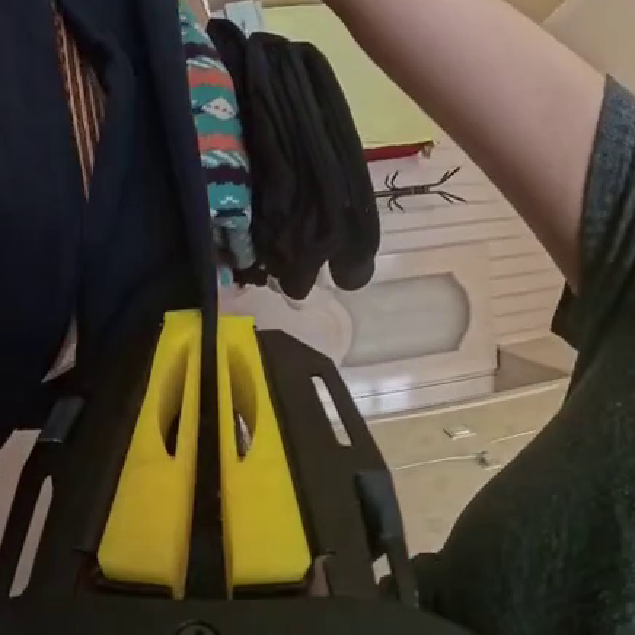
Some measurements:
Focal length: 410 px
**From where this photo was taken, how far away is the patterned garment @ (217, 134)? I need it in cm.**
73.2 cm

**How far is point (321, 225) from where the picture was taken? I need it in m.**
0.780 m

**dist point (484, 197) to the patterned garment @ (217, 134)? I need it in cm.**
370.6 cm

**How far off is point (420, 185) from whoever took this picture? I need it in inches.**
143.7 in

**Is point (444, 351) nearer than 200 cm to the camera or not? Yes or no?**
no

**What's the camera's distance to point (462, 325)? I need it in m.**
4.099 m

